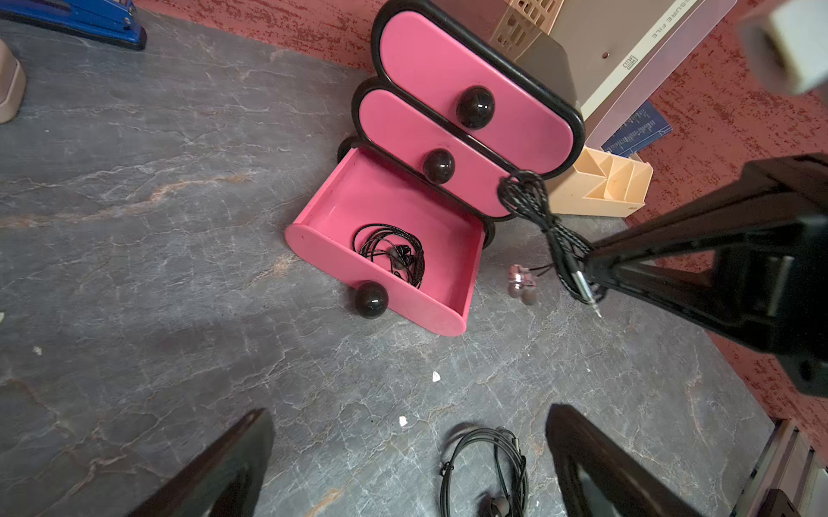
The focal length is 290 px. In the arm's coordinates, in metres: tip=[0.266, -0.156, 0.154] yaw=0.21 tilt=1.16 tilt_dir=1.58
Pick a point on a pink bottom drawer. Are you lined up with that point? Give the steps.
Pink bottom drawer: pixel (369, 192)
Spot straight below the gripper: (321, 458)
Offset right in the image ≈ 0.007 m
Offset up in the image ≈ 0.237 m
Image right, in the arm's axes = (cos(yaw), sin(yaw)) = (cos(0.21), sin(0.21)) = (0.978, 0.208)
Image up, in the arm's axes = (-sin(yaw), cos(yaw)) = (-0.208, 0.978)
Move = offset right × image right + offset up × image up = 0.007 × (0.978, 0.208) + 0.237 × (-0.208, 0.978) = (-0.042, 0.233) m
New position = tip + move = (0.266, -0.156) + (-0.042, 0.233) = (0.224, 0.077) m
Distance to move = √((-0.042)² + 0.233²) = 0.237 m
Lined up (within 0.02 m)? 0.237 ≥ 0.02, so no
